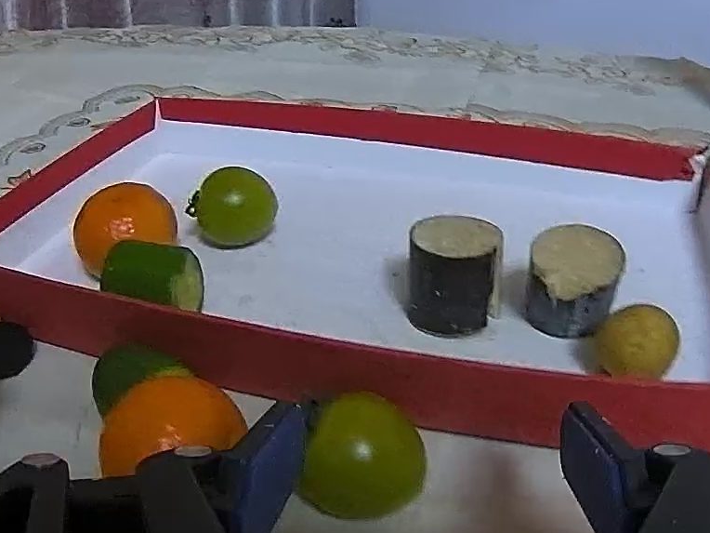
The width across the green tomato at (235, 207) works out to 4 cm.
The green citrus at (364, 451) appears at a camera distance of 17 cm.
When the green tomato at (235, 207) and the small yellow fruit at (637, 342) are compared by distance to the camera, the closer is the small yellow fruit.
